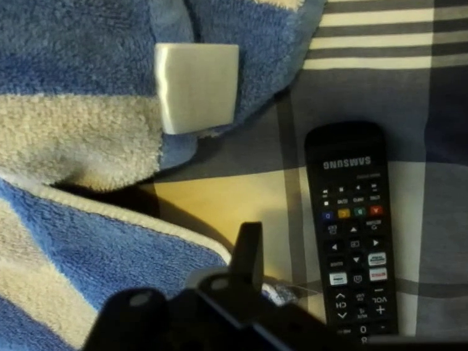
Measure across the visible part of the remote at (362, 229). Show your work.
Real size ≈ 4.2 cm
Endpoints: (315, 233), (391, 228)
Size in the image = √((391 - 315)² + (233 - 228)²) = 76 px
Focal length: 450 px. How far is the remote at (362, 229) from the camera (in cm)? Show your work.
Distance = focal length · real size / size in the image = 450 · 4.2 / 76 = 24.9 cm
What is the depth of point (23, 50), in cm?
15.3
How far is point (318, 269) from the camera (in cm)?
27.7
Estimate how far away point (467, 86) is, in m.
0.22
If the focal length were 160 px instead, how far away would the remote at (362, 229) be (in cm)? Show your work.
Distance = focal length · real size / size in the image = 160 · 4.2 / 76 = 8.8 cm
